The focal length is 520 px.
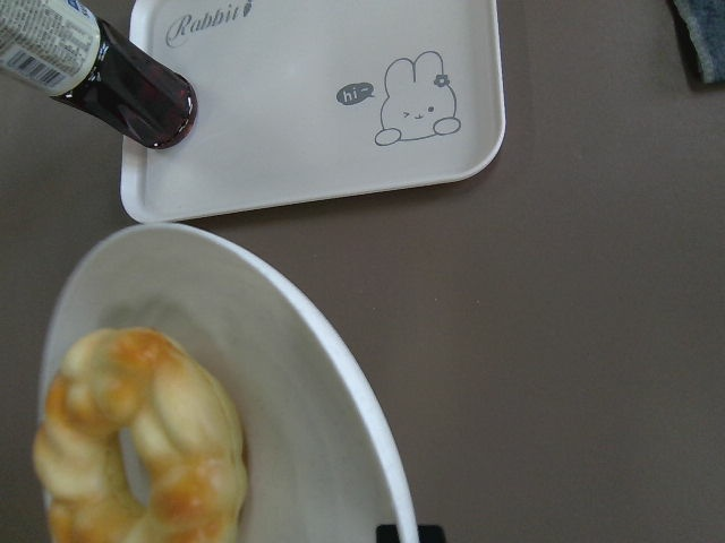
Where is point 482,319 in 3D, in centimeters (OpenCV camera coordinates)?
(7.3, 3.1, 32.3)

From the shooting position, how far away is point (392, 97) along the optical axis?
1.197 ft

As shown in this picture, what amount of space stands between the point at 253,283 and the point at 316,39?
0.919 feet

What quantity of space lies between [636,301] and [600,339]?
0.095ft

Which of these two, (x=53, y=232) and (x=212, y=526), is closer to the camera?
(x=212, y=526)

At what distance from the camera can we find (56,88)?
1.082ft

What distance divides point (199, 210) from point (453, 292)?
0.683 ft

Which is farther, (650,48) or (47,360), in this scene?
(650,48)

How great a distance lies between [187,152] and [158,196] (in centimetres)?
4.4

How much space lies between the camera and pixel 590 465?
0.29 m

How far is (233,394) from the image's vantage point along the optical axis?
19.7cm

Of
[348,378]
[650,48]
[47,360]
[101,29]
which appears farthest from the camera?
[101,29]

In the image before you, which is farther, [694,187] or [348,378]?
[694,187]

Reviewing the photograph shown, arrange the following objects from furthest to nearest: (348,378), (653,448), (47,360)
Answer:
(653,448) → (47,360) → (348,378)

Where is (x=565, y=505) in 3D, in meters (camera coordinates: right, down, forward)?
(0.113, 0.132, 0.292)

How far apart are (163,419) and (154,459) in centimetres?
1.4

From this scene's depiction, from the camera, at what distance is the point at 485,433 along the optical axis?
313 millimetres

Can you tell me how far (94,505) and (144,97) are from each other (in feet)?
0.92

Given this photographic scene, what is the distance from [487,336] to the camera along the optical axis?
32.0 centimetres

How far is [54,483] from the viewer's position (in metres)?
0.20

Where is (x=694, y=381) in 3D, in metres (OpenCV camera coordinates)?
(0.177, 0.060, 0.279)

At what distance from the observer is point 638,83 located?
310mm

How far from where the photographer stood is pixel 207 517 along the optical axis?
18.1cm
